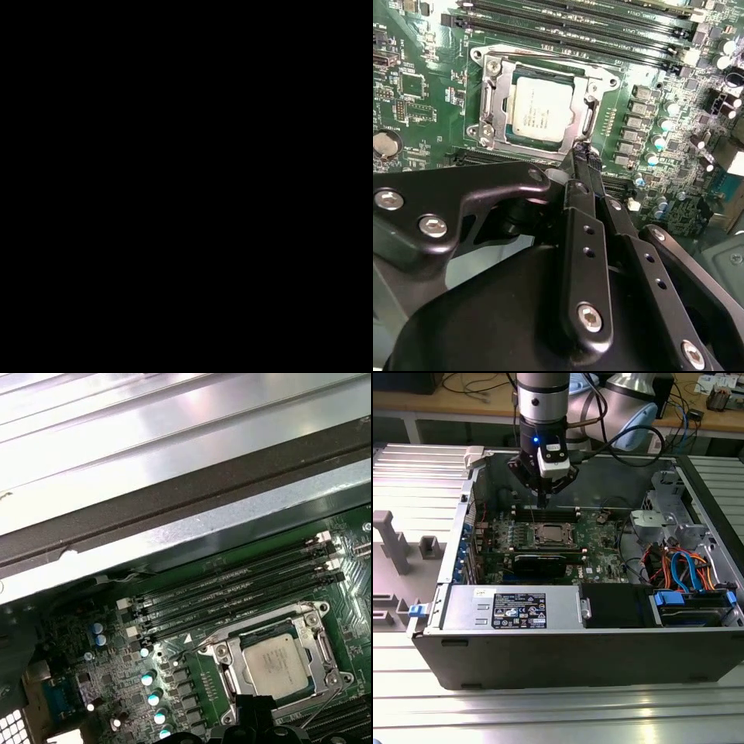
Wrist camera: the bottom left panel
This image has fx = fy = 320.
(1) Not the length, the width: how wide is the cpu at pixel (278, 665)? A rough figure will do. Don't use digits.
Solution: Four centimetres.
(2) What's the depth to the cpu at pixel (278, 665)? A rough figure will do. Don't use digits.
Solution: Twenty-three centimetres.
